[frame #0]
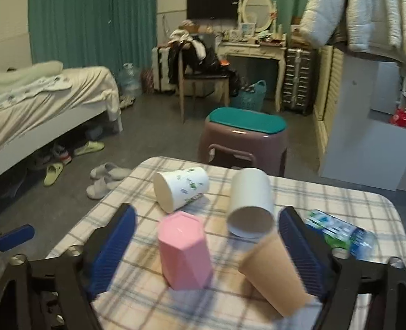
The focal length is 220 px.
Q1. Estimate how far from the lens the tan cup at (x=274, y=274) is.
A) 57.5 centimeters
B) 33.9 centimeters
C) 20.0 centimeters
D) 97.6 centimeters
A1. C) 20.0 centimeters

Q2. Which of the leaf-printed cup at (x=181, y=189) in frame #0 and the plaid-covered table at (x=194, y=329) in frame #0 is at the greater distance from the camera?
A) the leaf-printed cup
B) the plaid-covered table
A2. A) the leaf-printed cup

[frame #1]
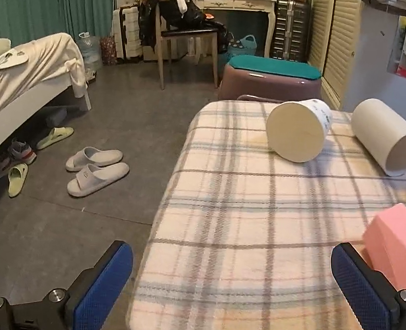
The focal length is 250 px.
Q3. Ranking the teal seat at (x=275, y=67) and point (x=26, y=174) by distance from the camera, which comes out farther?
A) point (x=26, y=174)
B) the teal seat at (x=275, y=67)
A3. A) point (x=26, y=174)

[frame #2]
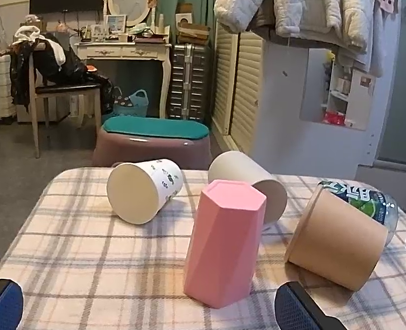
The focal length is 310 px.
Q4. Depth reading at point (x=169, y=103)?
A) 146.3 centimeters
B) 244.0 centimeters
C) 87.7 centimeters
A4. B) 244.0 centimeters

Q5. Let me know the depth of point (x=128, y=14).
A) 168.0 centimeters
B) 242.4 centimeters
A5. B) 242.4 centimeters

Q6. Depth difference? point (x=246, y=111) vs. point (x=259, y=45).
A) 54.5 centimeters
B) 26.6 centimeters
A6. B) 26.6 centimeters

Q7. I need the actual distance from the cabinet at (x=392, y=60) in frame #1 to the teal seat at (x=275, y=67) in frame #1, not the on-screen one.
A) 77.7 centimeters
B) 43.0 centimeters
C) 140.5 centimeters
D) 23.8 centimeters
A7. A) 77.7 centimeters

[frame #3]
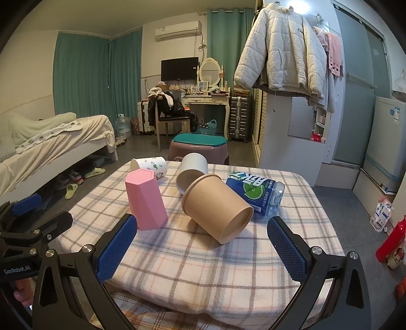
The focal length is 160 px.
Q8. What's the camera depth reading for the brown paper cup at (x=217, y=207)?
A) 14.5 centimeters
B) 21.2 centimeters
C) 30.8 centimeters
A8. B) 21.2 centimeters

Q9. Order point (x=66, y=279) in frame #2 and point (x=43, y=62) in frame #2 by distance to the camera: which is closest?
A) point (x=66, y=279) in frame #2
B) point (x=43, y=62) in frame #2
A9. A) point (x=66, y=279) in frame #2

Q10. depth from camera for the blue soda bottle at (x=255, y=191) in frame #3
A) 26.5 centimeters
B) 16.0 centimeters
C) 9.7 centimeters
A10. A) 26.5 centimeters

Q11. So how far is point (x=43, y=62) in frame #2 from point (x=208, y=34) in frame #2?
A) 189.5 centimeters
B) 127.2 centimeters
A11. B) 127.2 centimeters

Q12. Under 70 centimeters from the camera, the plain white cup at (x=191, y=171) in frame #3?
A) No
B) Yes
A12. B) Yes

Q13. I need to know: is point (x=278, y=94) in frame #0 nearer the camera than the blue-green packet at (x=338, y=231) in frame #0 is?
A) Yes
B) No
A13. B) No

